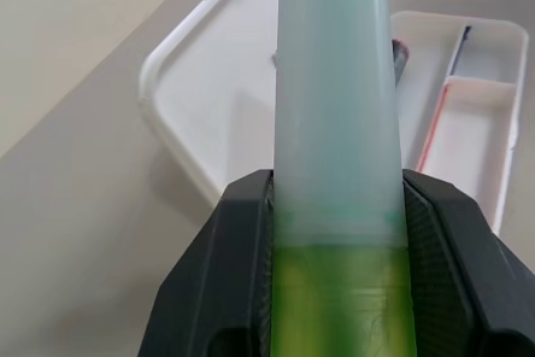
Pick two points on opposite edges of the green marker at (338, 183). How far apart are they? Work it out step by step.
Physical size ≈ 2.3 cm
Edge pixels: (275, 183), (401, 183)
Size in pixels = 401 − 275 = 126 px
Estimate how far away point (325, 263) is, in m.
0.079
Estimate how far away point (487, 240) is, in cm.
6.8
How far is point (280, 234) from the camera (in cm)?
8.3
